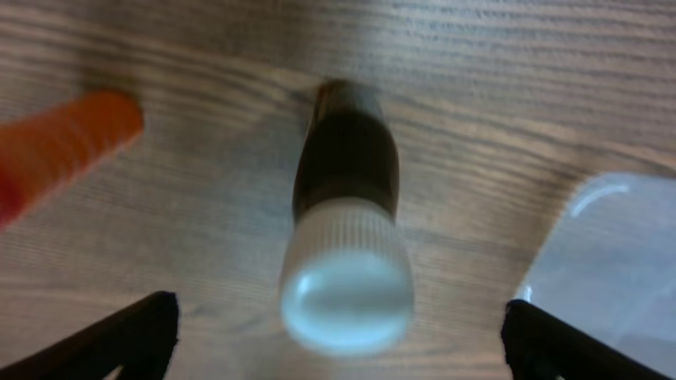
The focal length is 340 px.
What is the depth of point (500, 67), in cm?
15.4
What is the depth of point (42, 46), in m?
0.15
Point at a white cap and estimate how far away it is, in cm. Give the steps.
Location: (345, 289)
Edges: (346, 198), (346, 354)
Size in pixels = 354 - 198 = 156 px
Physical size ≈ 3.4 cm
Depth = focal length * physical size / size in pixels = 340 * 3.4 / 156 = 7.4 cm
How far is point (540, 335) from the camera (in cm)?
7.8
